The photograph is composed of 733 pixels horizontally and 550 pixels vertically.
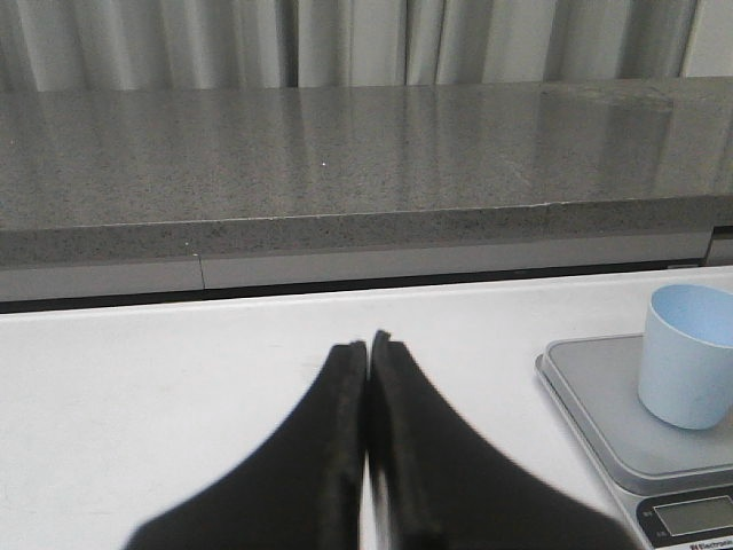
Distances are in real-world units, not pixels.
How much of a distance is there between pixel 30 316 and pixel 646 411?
57.9 cm

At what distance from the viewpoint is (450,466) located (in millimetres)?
71

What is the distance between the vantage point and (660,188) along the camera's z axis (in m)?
0.642

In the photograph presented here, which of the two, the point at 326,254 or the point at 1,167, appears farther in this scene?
the point at 1,167

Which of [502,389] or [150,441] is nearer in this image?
[150,441]

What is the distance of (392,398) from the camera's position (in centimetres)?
9.4

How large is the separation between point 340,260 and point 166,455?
26.6cm

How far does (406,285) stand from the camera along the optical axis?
643 millimetres

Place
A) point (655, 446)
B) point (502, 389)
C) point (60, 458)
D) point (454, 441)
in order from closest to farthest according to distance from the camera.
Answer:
point (454, 441)
point (655, 446)
point (60, 458)
point (502, 389)

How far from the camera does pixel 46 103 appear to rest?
100.6 cm

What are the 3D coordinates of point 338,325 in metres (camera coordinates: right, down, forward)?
(-0.030, 0.078, 0.571)

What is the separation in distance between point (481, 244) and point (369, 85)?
0.624m

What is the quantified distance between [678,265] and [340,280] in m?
0.410

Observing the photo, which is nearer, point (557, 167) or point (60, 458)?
point (60, 458)

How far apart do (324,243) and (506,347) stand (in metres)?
0.212

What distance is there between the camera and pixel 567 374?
1.488 feet

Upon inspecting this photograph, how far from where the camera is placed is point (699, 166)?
708 millimetres

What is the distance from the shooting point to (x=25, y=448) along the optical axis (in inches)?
16.99

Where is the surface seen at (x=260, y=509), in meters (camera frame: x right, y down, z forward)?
(-0.012, 0.029, 0.062)

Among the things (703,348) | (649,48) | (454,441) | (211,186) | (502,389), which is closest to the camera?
(454,441)

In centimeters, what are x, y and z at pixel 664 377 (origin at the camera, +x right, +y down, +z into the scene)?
(20.3, 8.7, 38.7)

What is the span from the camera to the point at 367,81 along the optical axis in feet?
3.751

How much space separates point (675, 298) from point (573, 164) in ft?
1.131
